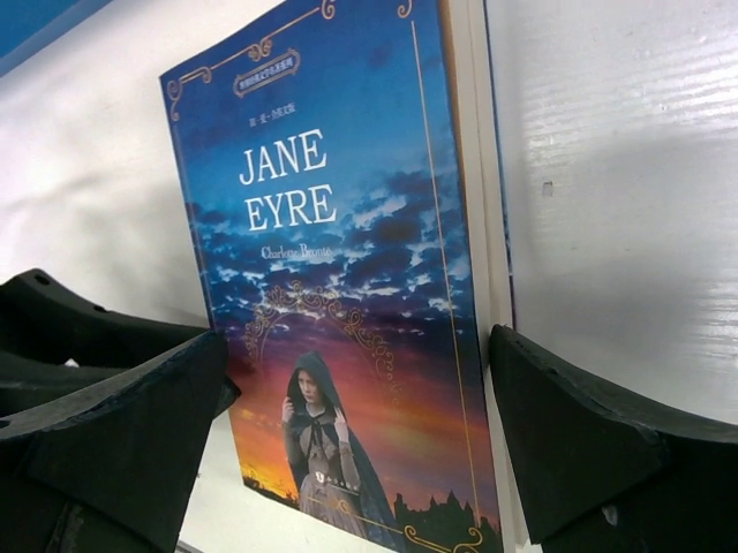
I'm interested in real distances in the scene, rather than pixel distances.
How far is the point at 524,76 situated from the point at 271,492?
0.208m

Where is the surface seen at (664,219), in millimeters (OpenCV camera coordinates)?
(84, -17, 129)

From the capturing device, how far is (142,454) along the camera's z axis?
9.5cm

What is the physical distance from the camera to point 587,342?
14.8 centimetres

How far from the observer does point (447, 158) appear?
130 millimetres

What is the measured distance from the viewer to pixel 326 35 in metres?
0.146

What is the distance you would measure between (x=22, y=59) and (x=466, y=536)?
39.4 cm

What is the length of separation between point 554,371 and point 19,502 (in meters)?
0.098

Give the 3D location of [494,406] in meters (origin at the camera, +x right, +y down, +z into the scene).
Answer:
(0.039, 0.040, 0.143)

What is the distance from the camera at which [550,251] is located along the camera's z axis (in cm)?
14.8

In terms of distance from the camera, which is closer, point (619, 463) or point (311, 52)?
point (619, 463)

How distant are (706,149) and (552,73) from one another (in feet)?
0.155

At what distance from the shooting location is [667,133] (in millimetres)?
125

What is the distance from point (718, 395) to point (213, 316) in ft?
0.644

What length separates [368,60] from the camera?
139mm

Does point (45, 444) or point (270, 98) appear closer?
point (45, 444)

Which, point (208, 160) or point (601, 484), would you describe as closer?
point (601, 484)

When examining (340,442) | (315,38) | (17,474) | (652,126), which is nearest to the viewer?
(17,474)

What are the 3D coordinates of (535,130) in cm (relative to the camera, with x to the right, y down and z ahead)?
(5.2, -4.7, 14.3)

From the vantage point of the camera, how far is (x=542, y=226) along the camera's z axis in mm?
148

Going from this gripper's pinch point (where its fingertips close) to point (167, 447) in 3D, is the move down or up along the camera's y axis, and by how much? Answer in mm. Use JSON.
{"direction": "down", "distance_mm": 20}

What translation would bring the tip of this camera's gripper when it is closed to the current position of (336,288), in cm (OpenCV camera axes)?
(-0.8, -1.6, 1.7)

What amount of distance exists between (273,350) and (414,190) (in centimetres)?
9.8

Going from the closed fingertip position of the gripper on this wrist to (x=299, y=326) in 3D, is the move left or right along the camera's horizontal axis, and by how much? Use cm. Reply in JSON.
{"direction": "left", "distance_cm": 2.4}

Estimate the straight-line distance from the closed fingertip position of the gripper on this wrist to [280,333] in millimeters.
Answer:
53

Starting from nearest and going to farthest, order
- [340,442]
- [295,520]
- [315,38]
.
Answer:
[315,38]
[340,442]
[295,520]

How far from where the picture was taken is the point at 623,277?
138 mm
